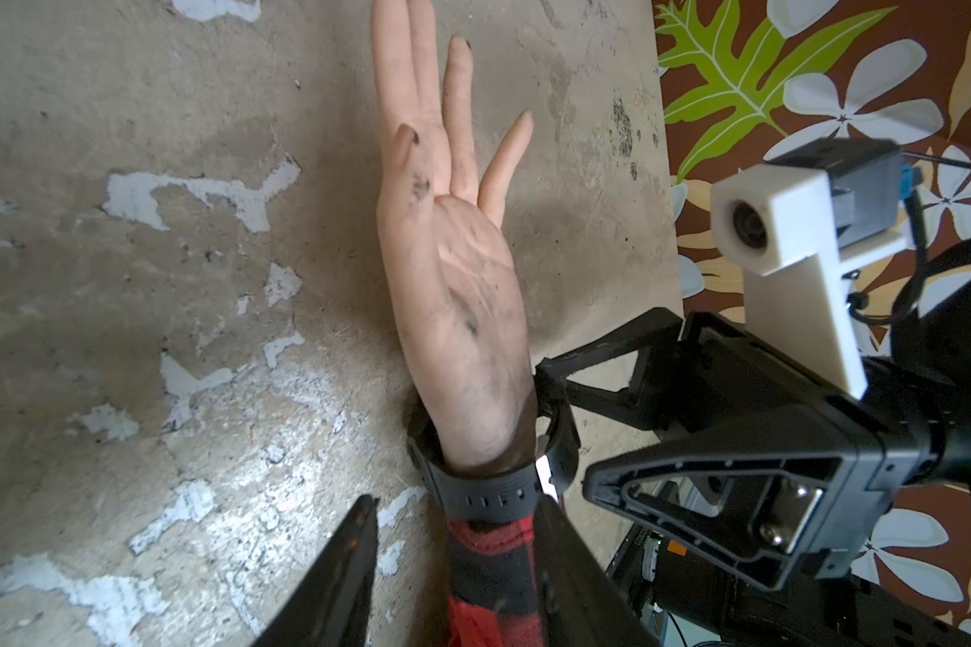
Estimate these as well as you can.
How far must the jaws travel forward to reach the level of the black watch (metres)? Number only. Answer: 0.039
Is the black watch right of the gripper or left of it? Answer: right
